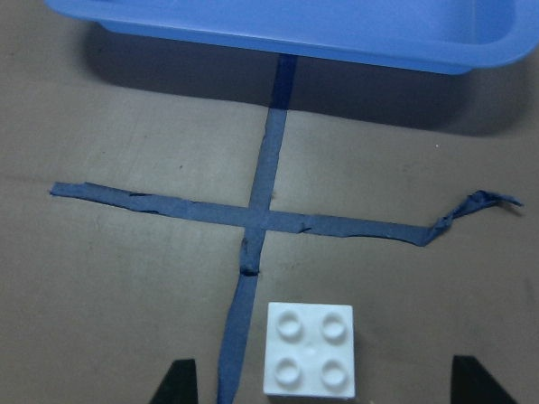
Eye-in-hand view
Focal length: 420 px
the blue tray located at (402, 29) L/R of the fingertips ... Right
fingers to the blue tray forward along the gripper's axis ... 10 centimetres
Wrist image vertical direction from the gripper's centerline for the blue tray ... Up
